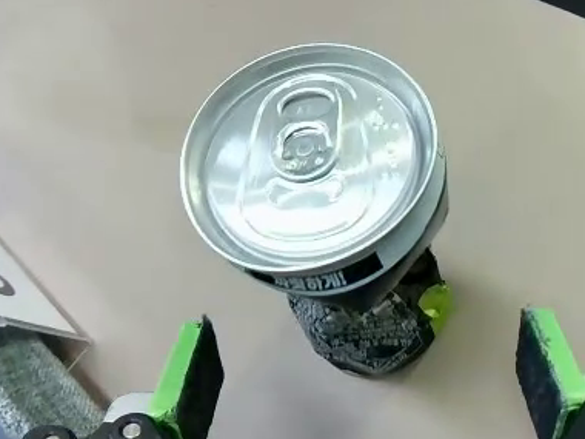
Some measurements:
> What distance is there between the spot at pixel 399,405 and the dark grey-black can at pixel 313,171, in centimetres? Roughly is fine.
The distance is about 13 centimetres.
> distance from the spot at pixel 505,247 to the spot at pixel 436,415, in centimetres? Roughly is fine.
Around 8 centimetres.
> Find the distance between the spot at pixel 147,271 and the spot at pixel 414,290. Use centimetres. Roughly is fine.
Looks like 14 centimetres.
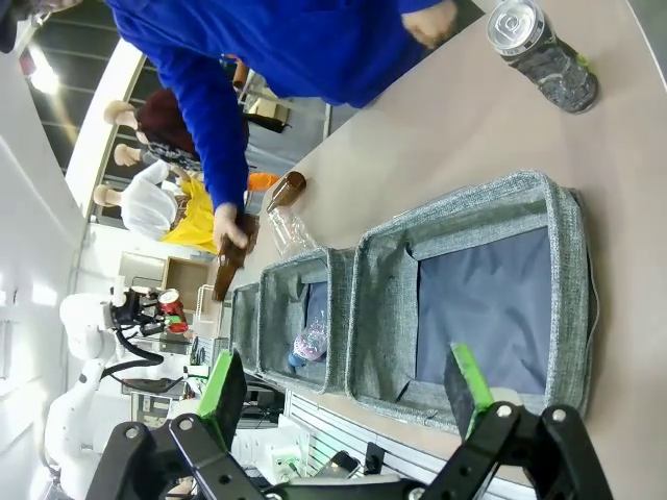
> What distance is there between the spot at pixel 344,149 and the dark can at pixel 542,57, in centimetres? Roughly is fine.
The distance is about 55 centimetres.
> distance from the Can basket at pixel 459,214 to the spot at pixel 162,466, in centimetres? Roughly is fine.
Around 35 centimetres.
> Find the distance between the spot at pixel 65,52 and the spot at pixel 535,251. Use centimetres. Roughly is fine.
Looks like 609 centimetres.
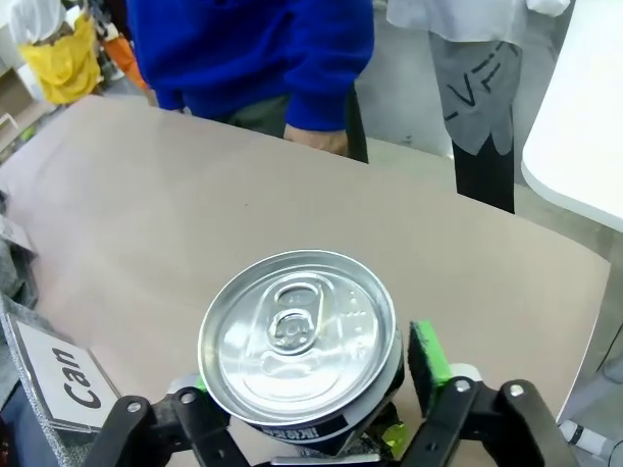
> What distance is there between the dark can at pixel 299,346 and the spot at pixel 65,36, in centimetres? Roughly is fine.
The distance is about 266 centimetres.
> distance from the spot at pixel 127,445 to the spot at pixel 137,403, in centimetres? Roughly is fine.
Around 2 centimetres.
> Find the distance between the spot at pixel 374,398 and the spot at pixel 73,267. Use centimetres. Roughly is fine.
Looks like 39 centimetres.
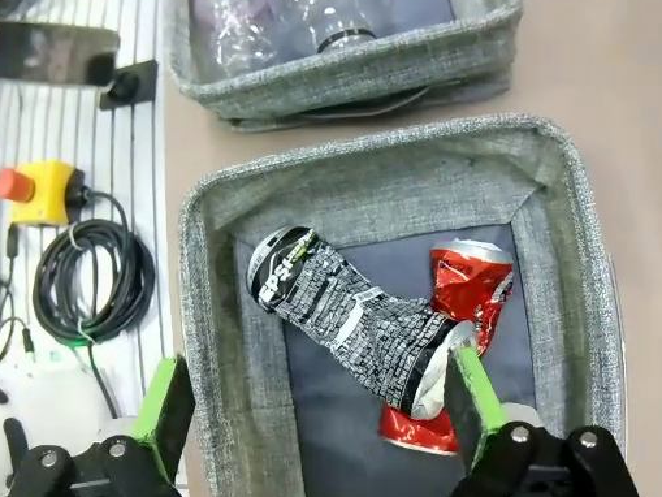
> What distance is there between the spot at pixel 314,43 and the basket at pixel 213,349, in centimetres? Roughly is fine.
The distance is about 20 centimetres.
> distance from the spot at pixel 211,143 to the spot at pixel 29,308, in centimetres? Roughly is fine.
Around 35 centimetres.
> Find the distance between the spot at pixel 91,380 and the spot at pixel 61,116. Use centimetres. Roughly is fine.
Looks like 35 centimetres.
